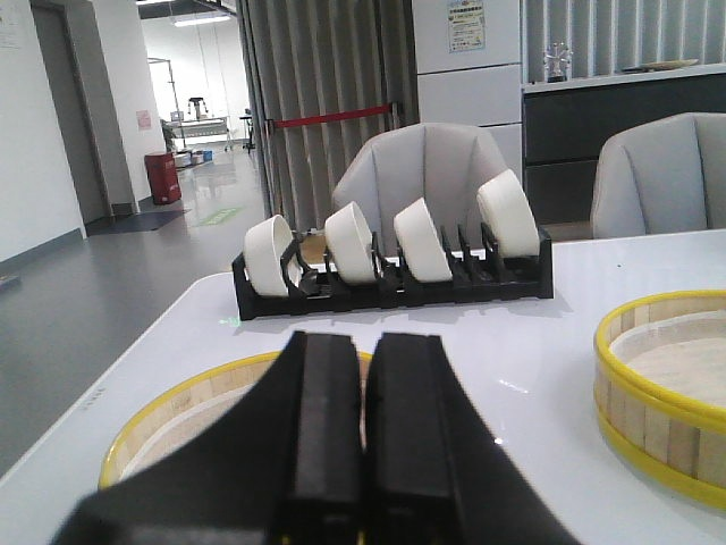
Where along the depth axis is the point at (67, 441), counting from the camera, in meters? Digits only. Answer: 0.503
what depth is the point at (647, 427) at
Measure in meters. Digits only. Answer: 0.376
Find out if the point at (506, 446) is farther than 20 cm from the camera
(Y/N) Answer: Y.
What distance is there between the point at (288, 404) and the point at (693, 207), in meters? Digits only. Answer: 1.139
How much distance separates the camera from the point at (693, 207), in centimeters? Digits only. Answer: 103.7
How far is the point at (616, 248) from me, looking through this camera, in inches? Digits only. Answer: 34.2
